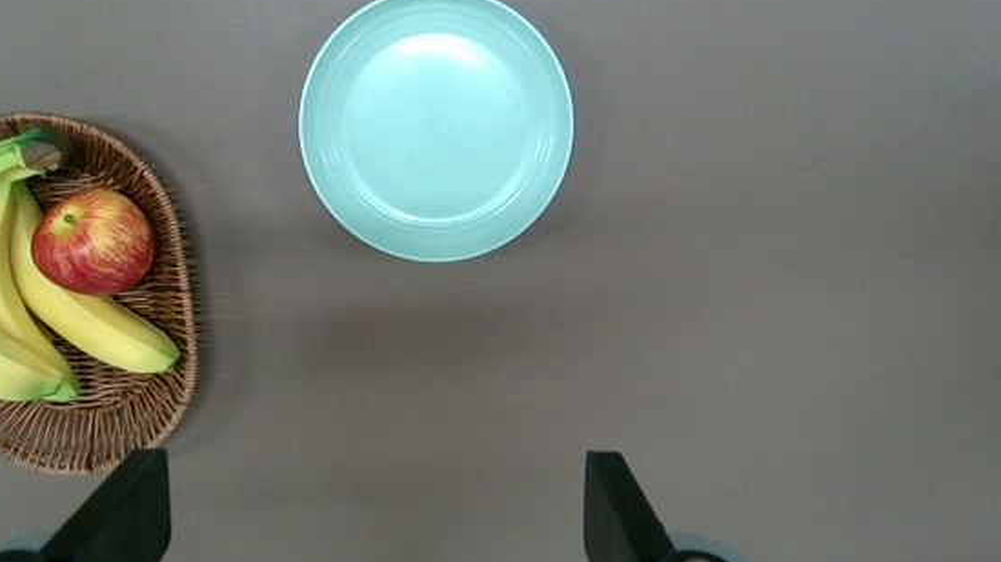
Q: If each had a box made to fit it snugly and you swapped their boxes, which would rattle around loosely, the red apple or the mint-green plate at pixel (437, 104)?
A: the red apple
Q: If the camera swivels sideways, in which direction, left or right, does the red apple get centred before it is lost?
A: left
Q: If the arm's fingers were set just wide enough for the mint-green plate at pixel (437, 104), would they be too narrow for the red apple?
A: no
